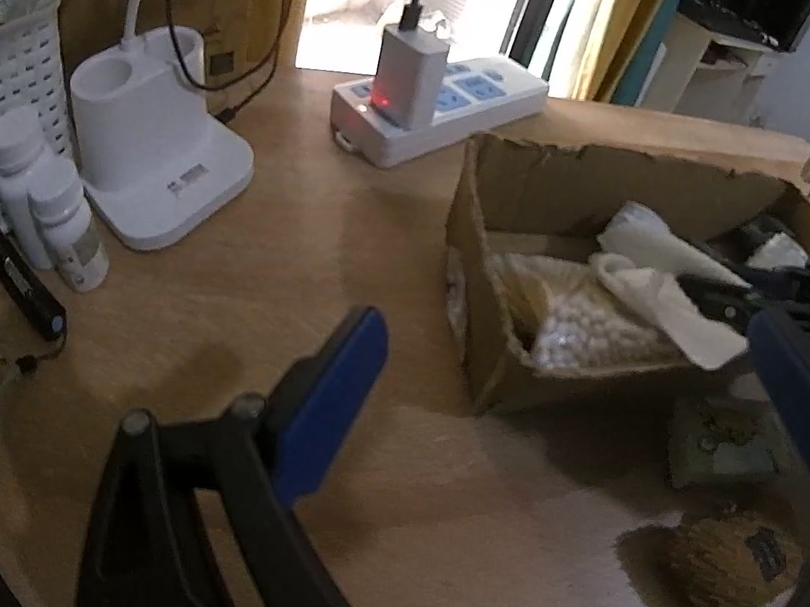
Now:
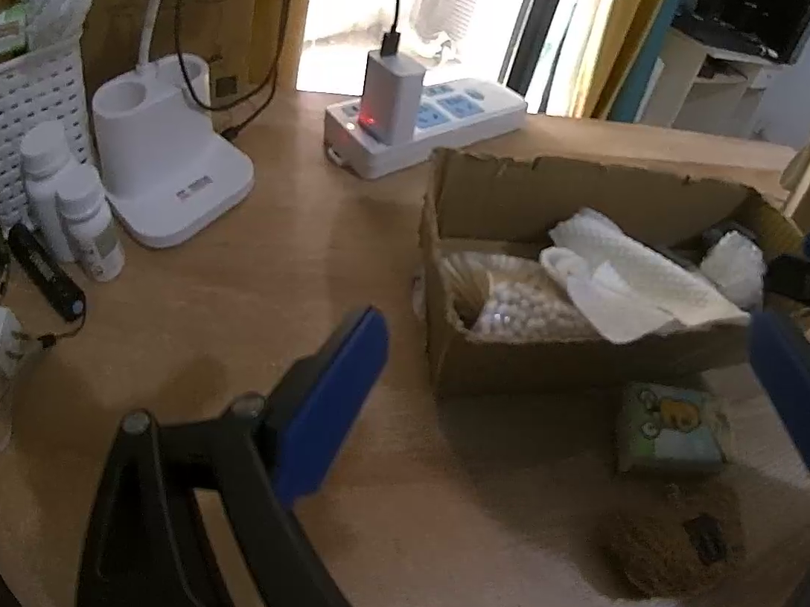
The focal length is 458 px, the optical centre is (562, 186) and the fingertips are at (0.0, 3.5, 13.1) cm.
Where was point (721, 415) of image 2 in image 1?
[775, 425]
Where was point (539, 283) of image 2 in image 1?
[592, 293]
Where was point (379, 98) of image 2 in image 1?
[396, 77]
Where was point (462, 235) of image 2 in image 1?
[495, 228]
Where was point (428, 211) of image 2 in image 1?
[467, 206]
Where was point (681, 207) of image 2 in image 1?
[723, 201]
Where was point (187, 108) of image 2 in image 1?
[178, 88]
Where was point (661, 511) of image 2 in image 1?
[721, 527]
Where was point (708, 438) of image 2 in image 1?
[763, 450]
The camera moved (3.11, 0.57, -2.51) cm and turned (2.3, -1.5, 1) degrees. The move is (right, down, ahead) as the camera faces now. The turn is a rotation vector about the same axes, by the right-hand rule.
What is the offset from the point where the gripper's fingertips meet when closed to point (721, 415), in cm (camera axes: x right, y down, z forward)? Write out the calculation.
In image 1: (775, 425)
Lens distortion: too large to triangulate
Estimated depth ≈ 21.4 cm
Right of the camera ≈ 8.6 cm
Down from the camera ≈ 12.4 cm
From the fingertips = (right, down, depth) - fingertips = (8.6, 12.4, 21.4) - (0.0, 3.5, 13.1) = (8.6, 8.9, 8.3) cm
Between the fingers? no
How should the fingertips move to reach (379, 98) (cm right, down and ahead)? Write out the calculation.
In image 1: (396, 77)
Lens distortion: too large to triangulate
Estimated depth ≈ 29.5 cm
Right of the camera ≈ -12.7 cm
Down from the camera ≈ -6.1 cm
From the fingertips = (right, down, depth) - fingertips = (-12.7, -6.1, 29.5) - (0.0, 3.5, 13.1) = (-12.7, -9.6, 16.4) cm
Between the fingers? no
